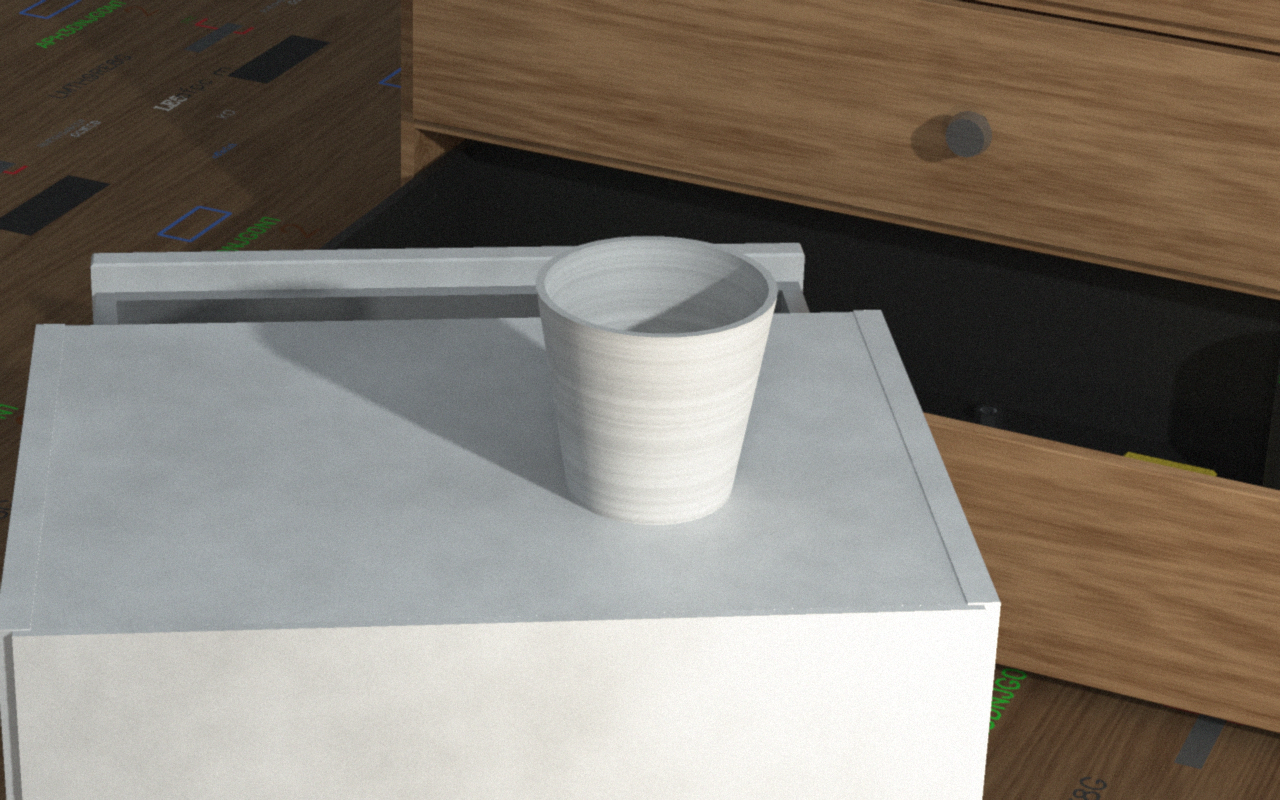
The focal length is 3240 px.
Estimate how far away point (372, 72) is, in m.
2.621
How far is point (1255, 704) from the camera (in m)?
1.750
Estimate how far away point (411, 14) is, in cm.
207.9
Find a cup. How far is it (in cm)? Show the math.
Pixel: (652, 389)
Endpoints: (648, 236), (692, 519)
Size in the image = √((692 - 648)² + (519 - 236)²) = 286 px
Actual size ≈ 10.0 cm
Depth = focal length × actual size / size in the image = 3240 × 10.0 / 286 = 113.3 cm
